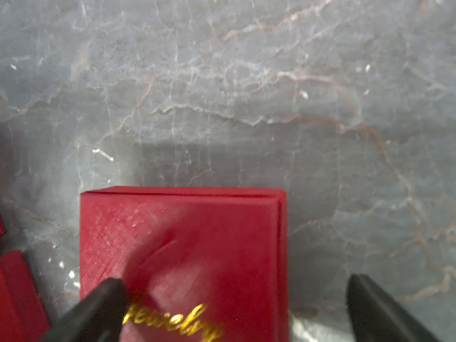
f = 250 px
**Report fingertip-to-red jewelry box at pixel (194, 233) range.
A. 11.2 cm B. 2.7 cm C. 5.5 cm D. 1.3 cm**
B

